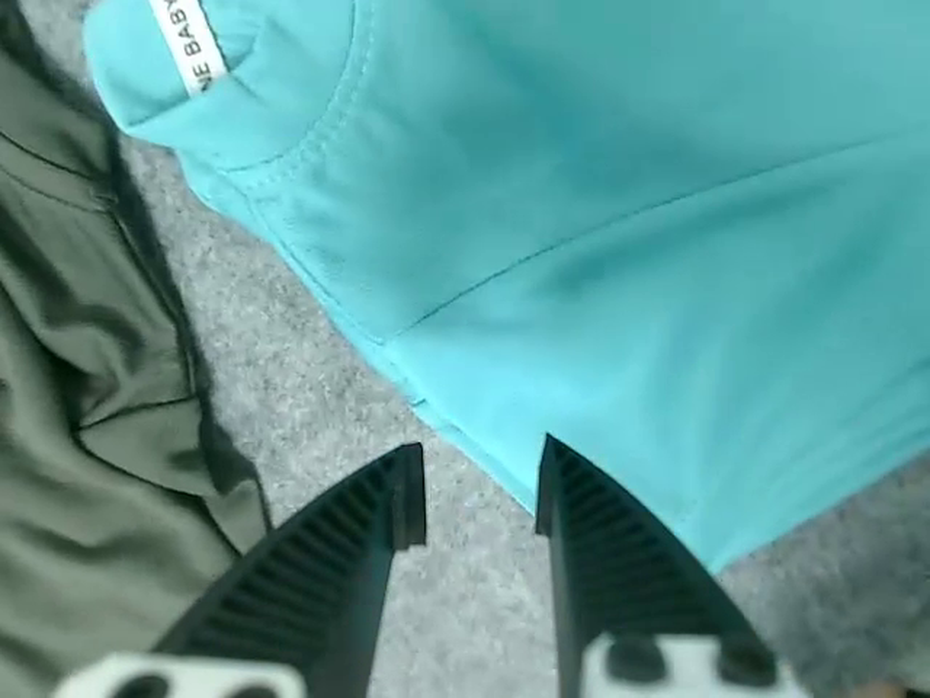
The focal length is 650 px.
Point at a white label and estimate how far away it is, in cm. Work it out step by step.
Location: (193, 41)
Edge pixels: (170, 48), (211, 30)
Size in the image = √((211 - 170)² + (48 - 30)²) = 45 px
True size ≈ 1.2 cm
Depth = focal length · true size / size in the image = 650 · 1.2 / 45 = 17.3 cm
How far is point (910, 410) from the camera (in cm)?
16.3
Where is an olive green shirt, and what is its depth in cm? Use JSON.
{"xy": [73, 438], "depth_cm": 17.4}
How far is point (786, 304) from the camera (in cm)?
16.1
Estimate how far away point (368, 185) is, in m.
0.17
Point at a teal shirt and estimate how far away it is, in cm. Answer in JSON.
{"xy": [654, 218], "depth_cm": 16.1}
